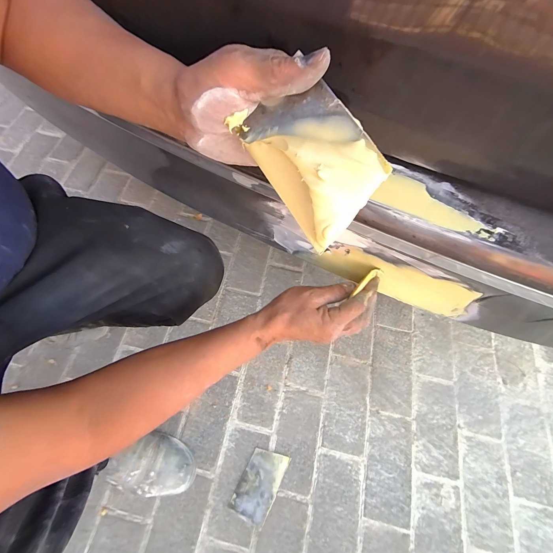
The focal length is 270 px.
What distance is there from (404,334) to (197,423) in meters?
0.534

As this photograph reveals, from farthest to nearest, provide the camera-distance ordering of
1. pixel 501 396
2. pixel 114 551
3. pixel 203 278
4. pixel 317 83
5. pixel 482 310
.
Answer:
pixel 501 396, pixel 114 551, pixel 203 278, pixel 482 310, pixel 317 83

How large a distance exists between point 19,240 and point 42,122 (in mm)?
921

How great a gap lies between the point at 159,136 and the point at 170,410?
0.326 m

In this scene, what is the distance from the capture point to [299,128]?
0.202 meters

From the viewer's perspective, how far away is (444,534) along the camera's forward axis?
0.552 meters

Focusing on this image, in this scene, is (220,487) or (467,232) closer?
(467,232)

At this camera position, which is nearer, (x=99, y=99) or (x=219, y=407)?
(x=99, y=99)

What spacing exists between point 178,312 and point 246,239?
382 millimetres

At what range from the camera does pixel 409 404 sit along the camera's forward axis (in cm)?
63.0

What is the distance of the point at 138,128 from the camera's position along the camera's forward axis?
0.322 metres

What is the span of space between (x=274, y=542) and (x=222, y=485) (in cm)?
13.7

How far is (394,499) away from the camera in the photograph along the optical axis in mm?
564

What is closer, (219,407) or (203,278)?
(203,278)

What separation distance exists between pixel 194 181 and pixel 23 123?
0.998 meters

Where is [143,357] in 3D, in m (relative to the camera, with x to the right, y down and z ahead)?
(-0.167, 0.100, 0.334)

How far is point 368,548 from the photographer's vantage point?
0.534m

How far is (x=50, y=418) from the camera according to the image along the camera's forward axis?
0.817 feet

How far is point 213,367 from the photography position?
1.086 feet

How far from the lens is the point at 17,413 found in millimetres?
236

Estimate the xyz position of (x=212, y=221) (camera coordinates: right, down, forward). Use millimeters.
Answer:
(-191, -165, 788)

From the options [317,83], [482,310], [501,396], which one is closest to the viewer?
[317,83]

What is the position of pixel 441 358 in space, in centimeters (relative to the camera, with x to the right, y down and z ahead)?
(40.2, 20.0, 67.5)
